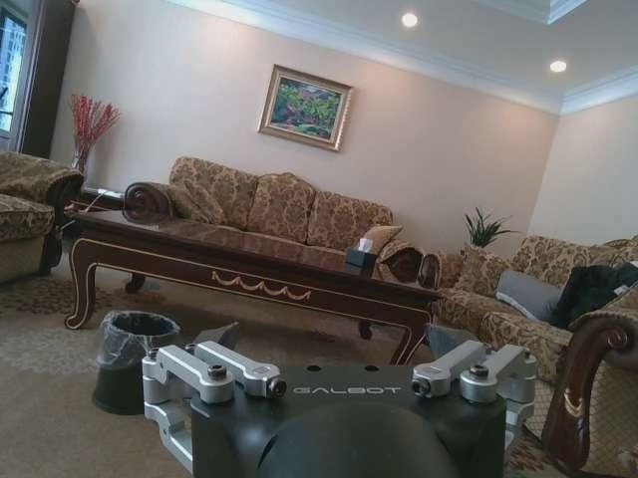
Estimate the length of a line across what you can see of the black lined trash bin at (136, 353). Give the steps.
True span ~ 33.6 cm
Edge pixels: (129, 414), (142, 312)
Span in the image = sqrt((142 - 129)**2 + (414 - 312)**2) = 103 px
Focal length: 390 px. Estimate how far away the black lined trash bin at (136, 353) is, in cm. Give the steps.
Depth = focal length * true span / span in the image = 390 * 33.6 / 103 = 127.2 cm
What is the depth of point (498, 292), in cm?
246.6
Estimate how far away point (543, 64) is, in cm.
348.7
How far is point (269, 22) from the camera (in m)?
3.574
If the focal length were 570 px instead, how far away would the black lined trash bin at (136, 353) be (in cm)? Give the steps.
Depth = focal length * true span / span in the image = 570 * 33.6 / 103 = 185.9 cm
